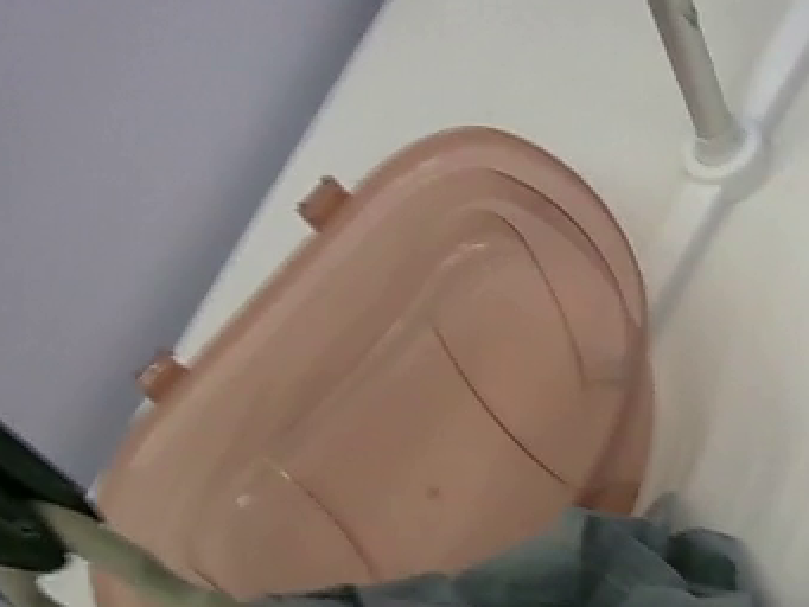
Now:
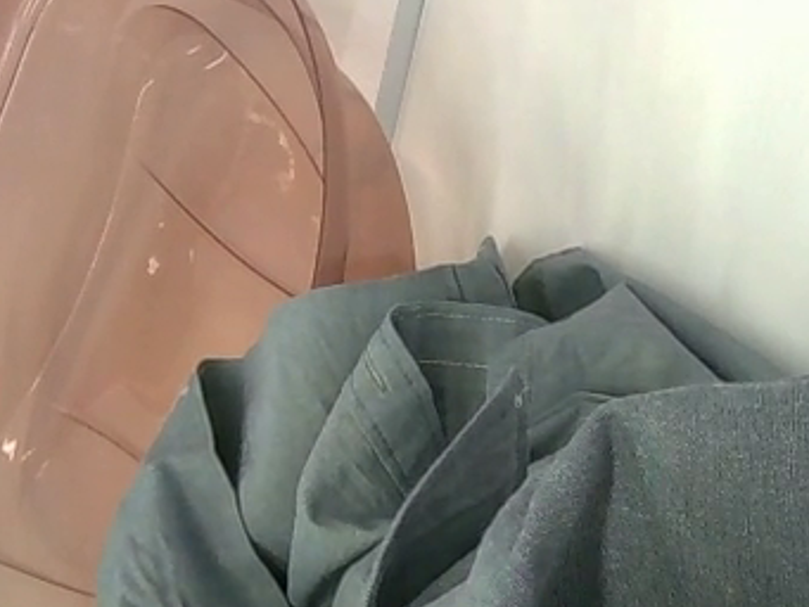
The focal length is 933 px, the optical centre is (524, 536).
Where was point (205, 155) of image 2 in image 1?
[481, 323]
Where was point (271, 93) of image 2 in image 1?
[558, 301]
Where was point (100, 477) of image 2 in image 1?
[304, 537]
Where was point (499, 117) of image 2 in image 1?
[728, 372]
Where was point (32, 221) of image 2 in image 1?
[328, 328]
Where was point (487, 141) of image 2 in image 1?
[714, 386]
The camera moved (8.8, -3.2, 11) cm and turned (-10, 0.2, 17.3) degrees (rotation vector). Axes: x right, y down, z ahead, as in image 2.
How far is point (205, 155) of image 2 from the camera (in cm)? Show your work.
Same point in image 1: (481, 323)
Lens distortion: small
Corrected for the turn = (481, 323) rotated by (10, -0.2, -17.3) degrees = (385, 170)
Disparity in x = 385 - 205 = 180 px
Pixels from centre = 385 - 524 = -139 px
Depth = (focal length * move right - pixels from centre * move ahead) / disparity = (933 * 8.8 - (-139) * 11) / 180 = (8210.4 - (-1529)) / 180 = 9739.4 / 180 = 54.1 cm
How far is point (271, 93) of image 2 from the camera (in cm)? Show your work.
Same point in image 1: (558, 301)
Lens distortion: small
Corrected for the turn = (558, 301) rotated by (10, -0.2, -17.3) degrees = (455, 122)
Disparity in x = 455 - 271 = 184 px
Pixels from centre = 455 - 524 = -69 px
Depth = (focal length * move right - pixels from centre * move ahead) / disparity = (933 * 8.8 - (-69) * 11) / 184 = (8210.4 - (-759)) / 184 = 8969.4 / 184 = 48.7 cm
